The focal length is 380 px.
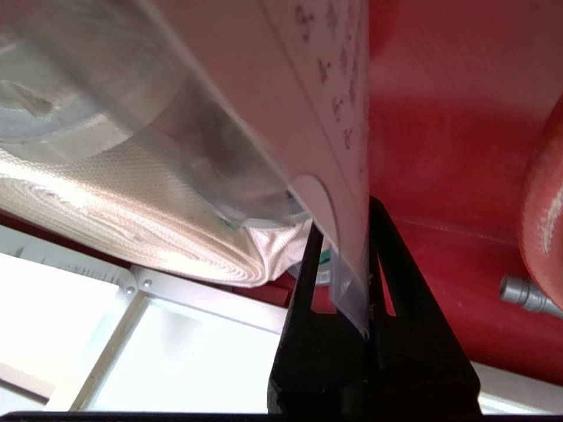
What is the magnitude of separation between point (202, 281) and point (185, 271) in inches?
1.15

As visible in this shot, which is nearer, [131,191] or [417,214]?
[131,191]

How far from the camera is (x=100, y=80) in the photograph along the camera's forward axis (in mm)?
130

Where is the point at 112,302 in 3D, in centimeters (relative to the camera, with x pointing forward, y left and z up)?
(43.9, 18.6, -10.1)

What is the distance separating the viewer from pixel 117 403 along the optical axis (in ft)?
1.354

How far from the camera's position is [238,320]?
1.343 feet

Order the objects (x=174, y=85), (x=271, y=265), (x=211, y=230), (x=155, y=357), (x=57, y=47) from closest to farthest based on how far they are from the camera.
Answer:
(x=57, y=47) < (x=174, y=85) < (x=211, y=230) < (x=271, y=265) < (x=155, y=357)

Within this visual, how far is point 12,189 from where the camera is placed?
0.893 ft

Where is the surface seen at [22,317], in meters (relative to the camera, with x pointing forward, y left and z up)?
(0.517, 0.330, -0.136)

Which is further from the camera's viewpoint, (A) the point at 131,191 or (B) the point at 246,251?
(B) the point at 246,251

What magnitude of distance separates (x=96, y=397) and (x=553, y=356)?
0.480m

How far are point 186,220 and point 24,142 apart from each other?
0.351ft

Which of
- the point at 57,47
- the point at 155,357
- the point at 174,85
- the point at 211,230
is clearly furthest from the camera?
the point at 155,357

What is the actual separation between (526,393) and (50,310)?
547mm

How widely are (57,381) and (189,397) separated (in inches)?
7.48

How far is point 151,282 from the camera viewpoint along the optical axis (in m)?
0.446

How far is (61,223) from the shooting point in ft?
1.110

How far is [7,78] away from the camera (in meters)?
0.133

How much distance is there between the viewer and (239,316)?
1.343 ft

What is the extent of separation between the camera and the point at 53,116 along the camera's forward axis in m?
0.141

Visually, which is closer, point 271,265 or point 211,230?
point 211,230

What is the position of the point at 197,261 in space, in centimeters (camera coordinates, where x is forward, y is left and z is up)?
(39.1, 8.3, -5.0)

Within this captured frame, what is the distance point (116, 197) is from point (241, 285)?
0.749 ft
